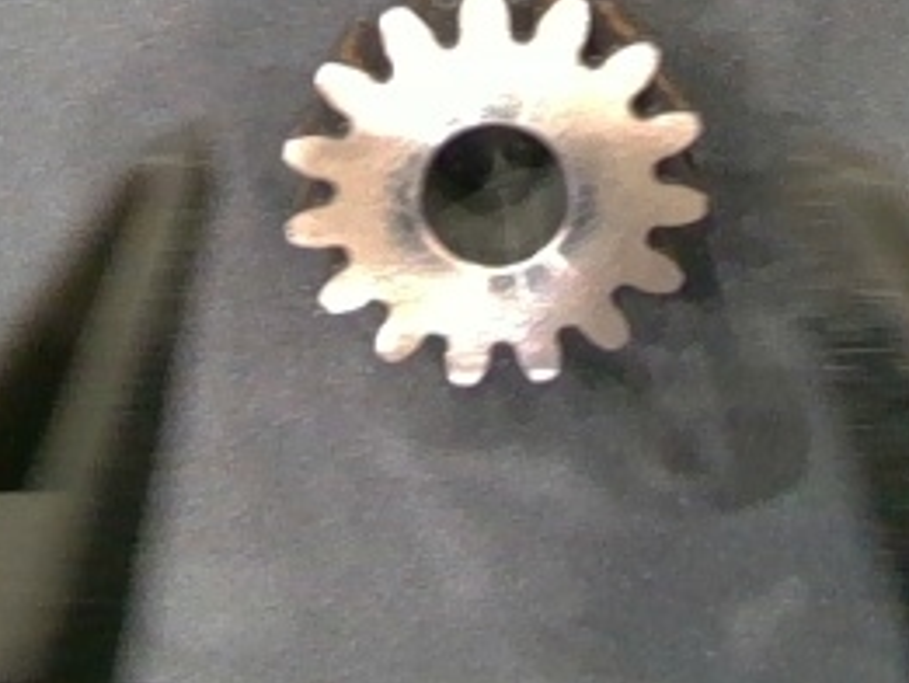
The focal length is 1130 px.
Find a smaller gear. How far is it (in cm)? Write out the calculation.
Pixel: (499, 214)
Edges: (408, 9), (566, 324)
Size in pixels = √((566 - 408)² + (324 - 9)²) = 352 px
True size ≈ 3.8 cm
Depth = focal length × true size / size in pixels = 1130 × 3.8 / 352 = 12.2 cm
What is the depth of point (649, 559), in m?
0.158
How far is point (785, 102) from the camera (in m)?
0.135
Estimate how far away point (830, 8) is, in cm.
13.1
